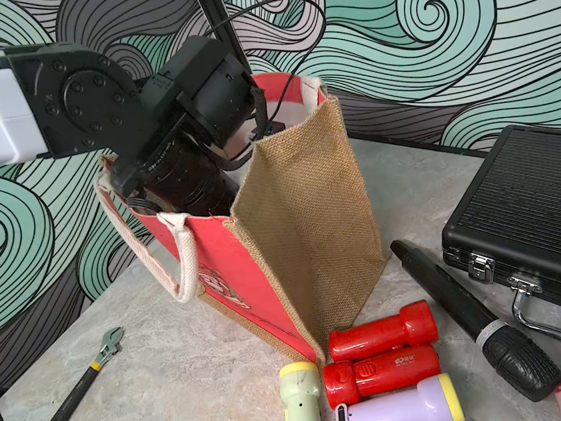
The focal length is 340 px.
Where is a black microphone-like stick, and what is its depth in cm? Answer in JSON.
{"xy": [475, 317], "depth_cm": 36.2}
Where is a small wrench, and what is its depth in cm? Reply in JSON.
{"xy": [83, 383], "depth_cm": 50.8}
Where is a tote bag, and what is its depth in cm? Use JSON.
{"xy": [291, 232], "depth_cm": 35.5}
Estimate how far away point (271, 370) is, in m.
0.442
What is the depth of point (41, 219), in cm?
57.1
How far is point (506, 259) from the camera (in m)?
0.367
